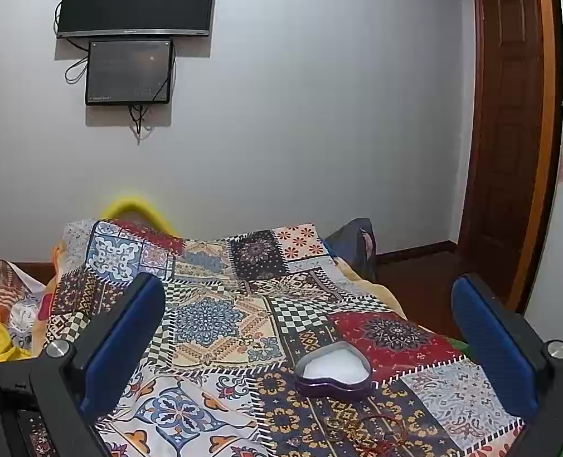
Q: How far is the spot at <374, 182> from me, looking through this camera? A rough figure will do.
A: That's 76 in.
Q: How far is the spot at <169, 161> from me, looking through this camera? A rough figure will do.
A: That's 60 in.
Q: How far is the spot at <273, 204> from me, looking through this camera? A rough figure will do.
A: That's 69 in.
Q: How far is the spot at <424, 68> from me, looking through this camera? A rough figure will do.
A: That's 71 in.
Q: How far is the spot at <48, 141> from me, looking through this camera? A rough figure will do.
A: That's 51 in.
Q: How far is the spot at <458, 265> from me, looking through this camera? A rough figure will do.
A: That's 83 in.
